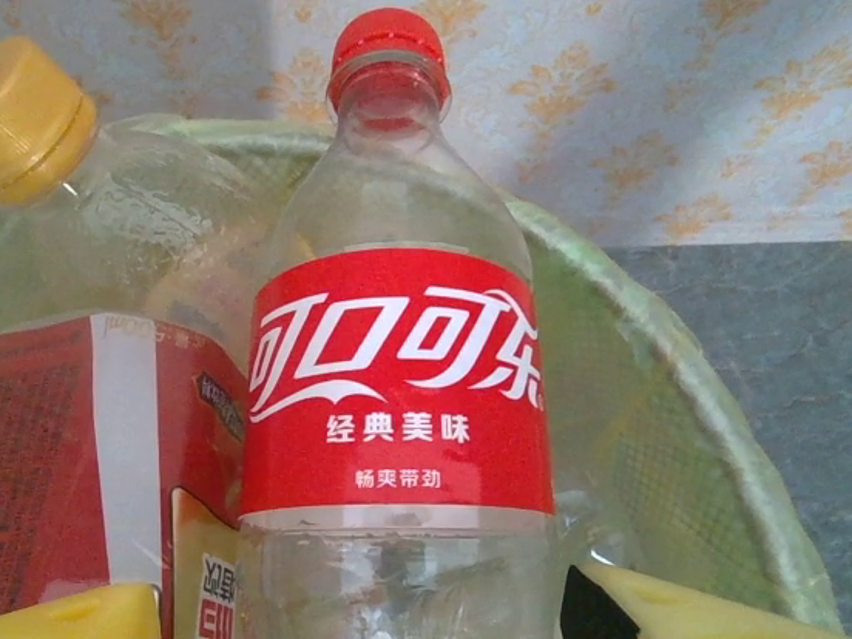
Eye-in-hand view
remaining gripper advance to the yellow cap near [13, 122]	2.1 inches
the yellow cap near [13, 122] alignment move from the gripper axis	left 2.6 inches / up 2.6 inches
